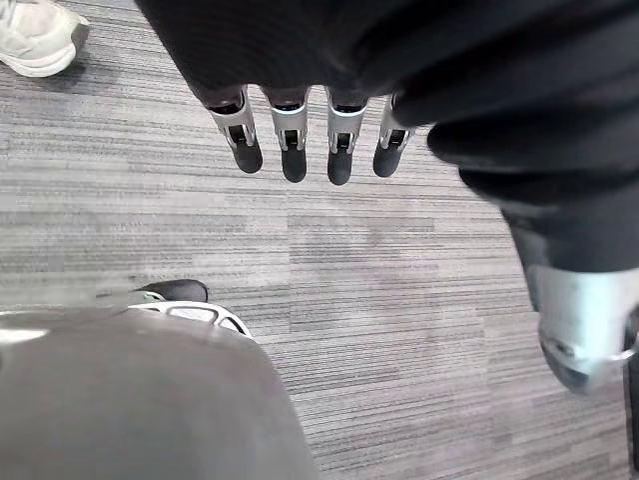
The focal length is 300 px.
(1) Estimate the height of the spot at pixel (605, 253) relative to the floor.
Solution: Approx. 0.568 meters.
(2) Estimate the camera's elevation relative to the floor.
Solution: Approx. 0.615 meters.
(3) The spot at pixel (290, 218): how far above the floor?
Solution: Approx. 0.000 meters.
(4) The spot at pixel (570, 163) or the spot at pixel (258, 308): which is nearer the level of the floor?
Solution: The spot at pixel (258, 308).
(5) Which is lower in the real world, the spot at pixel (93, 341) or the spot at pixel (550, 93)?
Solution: The spot at pixel (93, 341).
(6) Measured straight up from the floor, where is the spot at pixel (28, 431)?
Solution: Approx. 0.449 meters.
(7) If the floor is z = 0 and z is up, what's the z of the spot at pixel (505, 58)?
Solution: Approx. 0.577 meters.
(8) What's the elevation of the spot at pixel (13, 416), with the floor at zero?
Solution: Approx. 0.444 meters.
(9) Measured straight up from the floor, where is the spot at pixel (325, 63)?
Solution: Approx. 0.550 meters.
